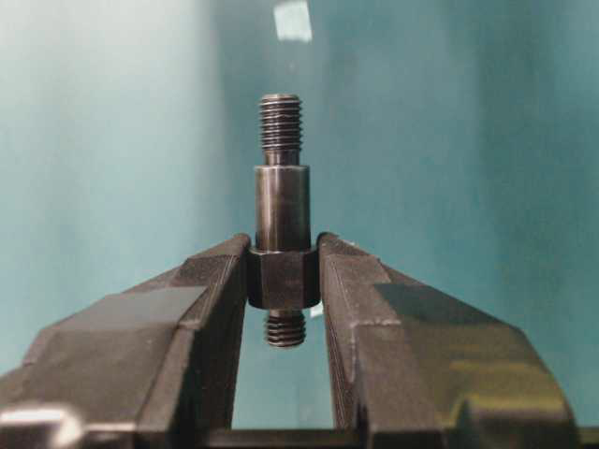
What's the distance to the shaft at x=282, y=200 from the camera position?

approx. 5.8 in

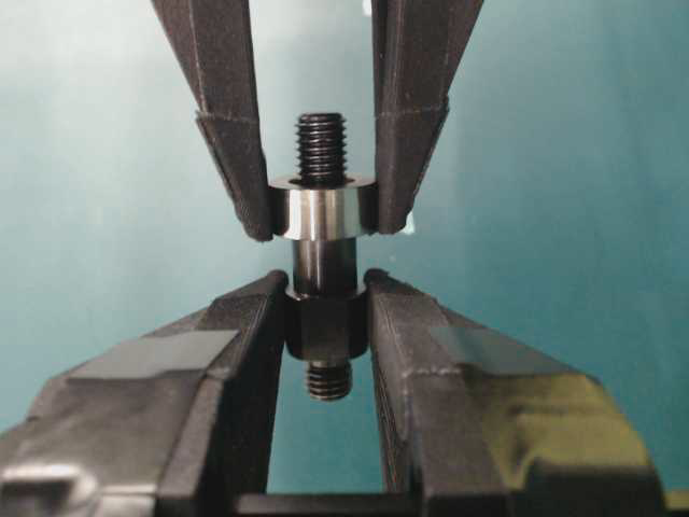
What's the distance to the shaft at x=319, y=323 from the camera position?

approx. 5.9 in

